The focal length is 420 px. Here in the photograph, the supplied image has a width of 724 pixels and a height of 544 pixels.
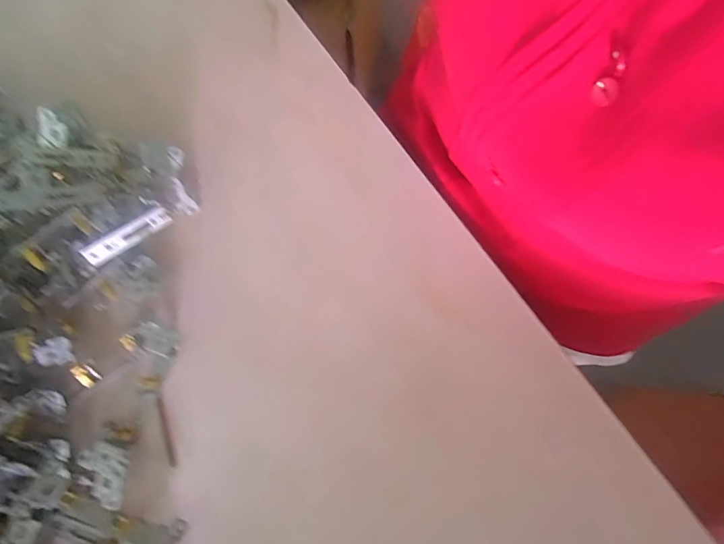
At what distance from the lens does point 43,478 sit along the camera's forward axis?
0.281 m

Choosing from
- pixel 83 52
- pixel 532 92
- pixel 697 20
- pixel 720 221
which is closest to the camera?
pixel 697 20

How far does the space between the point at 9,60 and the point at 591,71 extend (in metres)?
0.613

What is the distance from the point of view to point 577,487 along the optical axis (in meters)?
0.452

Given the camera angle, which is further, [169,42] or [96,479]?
[169,42]

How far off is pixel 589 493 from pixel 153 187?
20.59 inches

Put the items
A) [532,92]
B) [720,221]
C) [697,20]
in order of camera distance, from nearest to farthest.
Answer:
[697,20]
[720,221]
[532,92]

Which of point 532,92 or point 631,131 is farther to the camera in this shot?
point 532,92

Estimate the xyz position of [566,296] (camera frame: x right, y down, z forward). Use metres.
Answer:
(0.166, 0.020, 0.337)

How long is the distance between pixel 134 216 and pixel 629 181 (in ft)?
1.070

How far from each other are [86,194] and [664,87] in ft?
1.143

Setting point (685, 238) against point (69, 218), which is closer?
point (685, 238)

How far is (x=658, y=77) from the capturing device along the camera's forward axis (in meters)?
0.172

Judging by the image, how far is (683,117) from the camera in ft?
0.553

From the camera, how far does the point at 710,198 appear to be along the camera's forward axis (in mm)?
175

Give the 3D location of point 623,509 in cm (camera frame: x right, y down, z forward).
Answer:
(26.2, 23.9, 41.8)

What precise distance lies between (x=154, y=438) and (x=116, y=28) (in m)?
0.512

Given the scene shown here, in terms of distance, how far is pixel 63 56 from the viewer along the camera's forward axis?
51.3 centimetres

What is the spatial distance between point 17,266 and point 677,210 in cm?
41.2

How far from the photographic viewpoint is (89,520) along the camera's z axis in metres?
0.304

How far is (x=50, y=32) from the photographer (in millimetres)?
493

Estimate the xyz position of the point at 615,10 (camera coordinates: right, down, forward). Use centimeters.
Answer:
(11.1, -11.5, 18.2)

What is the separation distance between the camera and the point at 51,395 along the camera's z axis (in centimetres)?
29.2
